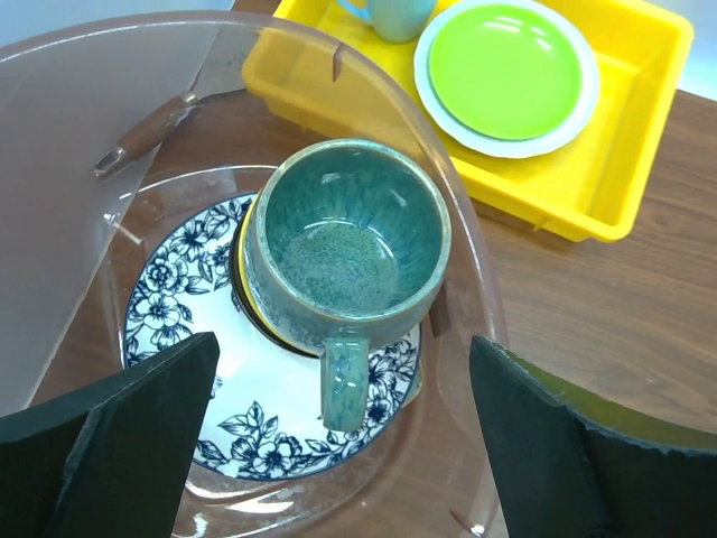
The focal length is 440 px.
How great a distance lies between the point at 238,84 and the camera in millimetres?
419

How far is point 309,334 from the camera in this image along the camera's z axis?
0.207m

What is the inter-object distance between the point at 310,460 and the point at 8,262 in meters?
0.274

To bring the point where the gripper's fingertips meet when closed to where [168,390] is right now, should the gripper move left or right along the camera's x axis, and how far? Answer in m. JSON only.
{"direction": "left", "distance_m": 0.042}

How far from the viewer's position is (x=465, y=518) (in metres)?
0.227

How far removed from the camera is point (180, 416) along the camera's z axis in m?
0.119

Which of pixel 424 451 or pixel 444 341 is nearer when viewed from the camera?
pixel 444 341

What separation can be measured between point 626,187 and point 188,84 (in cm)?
41.0

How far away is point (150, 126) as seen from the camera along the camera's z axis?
1.372 feet

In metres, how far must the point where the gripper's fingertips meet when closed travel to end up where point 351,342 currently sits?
0.049

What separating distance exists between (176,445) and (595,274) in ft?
1.355

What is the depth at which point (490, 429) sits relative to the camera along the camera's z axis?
126 millimetres

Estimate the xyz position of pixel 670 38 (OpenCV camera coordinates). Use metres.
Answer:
(0.296, -0.227, 0.420)

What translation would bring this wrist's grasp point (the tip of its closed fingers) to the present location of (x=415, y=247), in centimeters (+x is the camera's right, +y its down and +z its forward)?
(3.5, -3.8, 9.1)

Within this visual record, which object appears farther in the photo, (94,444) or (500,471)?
(500,471)

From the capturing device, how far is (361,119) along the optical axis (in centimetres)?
33.0

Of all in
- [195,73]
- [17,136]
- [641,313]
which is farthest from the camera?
[641,313]

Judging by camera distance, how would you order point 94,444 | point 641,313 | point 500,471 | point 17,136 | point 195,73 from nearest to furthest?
point 94,444
point 500,471
point 17,136
point 195,73
point 641,313

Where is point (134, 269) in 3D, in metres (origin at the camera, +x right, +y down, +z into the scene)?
(-0.216, -0.003, 0.407)

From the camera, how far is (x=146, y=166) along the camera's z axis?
16.92 inches

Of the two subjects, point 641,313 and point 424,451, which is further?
point 641,313

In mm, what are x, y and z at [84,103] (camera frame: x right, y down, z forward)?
(-227, -136, 348)

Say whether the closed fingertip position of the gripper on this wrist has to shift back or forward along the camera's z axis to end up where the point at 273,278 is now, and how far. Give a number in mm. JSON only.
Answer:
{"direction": "forward", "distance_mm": 39}

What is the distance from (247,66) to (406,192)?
206 millimetres

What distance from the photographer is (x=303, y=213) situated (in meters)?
0.250

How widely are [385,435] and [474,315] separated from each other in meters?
0.173

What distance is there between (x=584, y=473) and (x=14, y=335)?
1.370 ft
